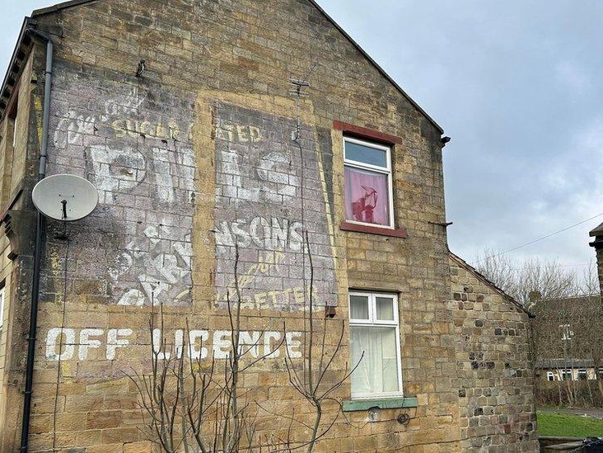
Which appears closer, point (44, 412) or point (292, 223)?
point (44, 412)

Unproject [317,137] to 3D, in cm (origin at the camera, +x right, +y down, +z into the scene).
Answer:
(28, -151, 1076)

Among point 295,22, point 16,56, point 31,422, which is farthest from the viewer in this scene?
point 295,22

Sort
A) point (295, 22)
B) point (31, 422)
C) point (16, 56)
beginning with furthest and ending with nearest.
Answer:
1. point (295, 22)
2. point (16, 56)
3. point (31, 422)

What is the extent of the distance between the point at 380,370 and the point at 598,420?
2063 cm

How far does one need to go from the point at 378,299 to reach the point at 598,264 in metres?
5.12

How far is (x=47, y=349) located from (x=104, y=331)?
706 millimetres

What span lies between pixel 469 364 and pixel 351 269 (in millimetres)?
3111

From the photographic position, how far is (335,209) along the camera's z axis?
34.7 ft

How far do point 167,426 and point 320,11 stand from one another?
753 centimetres

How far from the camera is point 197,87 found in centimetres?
973

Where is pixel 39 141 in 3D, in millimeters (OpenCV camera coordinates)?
(-3367, -1090, 8279)

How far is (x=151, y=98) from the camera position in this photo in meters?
9.31

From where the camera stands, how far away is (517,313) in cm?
1264

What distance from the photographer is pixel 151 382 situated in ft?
26.9

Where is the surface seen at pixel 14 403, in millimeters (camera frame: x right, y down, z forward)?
(-3350, 2060, 7539)

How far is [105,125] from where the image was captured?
885 centimetres

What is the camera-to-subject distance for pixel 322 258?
10182 mm

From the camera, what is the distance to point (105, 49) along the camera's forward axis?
9.10m

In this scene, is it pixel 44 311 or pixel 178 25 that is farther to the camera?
pixel 178 25

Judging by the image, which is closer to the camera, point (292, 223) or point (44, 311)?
point (44, 311)

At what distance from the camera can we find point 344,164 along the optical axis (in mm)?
11057

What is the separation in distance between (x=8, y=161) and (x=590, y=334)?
37.6 metres
